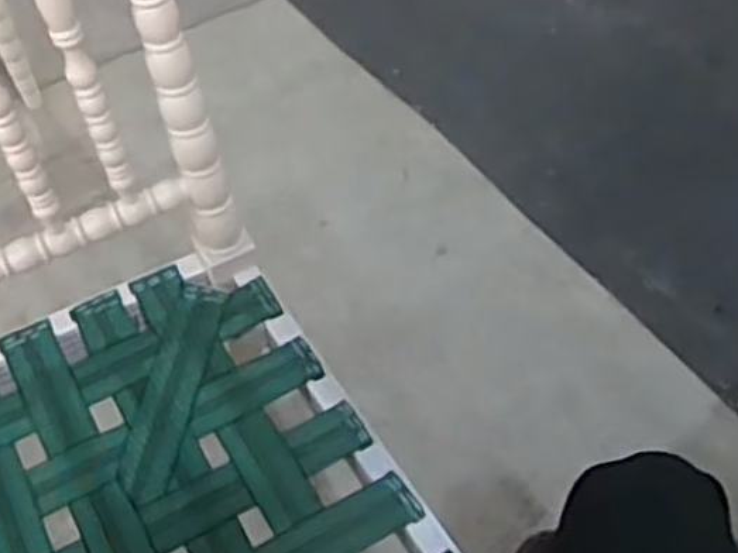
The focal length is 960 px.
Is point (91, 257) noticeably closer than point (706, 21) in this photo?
Yes

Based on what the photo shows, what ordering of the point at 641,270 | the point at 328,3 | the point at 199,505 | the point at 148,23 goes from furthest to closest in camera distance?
the point at 328,3 → the point at 641,270 → the point at 199,505 → the point at 148,23

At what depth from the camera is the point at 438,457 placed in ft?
4.11

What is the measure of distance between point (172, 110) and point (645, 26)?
1230 millimetres

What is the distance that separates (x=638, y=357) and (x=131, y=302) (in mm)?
723

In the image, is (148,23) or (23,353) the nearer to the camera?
(148,23)

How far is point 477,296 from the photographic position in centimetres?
135.1

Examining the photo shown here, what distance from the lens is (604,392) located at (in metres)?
1.28

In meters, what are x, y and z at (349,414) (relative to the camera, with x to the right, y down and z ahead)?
(-0.016, 0.114, 0.801)

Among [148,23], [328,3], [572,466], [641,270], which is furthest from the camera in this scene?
[328,3]

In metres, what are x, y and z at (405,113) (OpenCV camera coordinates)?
(0.059, -0.256, 1.488)

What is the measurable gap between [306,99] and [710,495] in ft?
3.13

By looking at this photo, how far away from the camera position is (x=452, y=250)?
139.0cm

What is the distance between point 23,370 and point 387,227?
0.67m

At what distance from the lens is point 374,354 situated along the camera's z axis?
1.33 m

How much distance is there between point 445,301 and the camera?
1352mm

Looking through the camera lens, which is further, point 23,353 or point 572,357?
point 572,357

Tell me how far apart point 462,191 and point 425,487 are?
17.67 inches

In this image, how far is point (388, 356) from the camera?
4.350ft

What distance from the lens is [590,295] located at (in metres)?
1.33

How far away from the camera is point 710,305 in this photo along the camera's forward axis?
1344 millimetres

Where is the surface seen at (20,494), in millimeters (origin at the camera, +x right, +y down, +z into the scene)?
(-276, 173, 776)

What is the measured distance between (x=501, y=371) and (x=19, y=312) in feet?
2.24
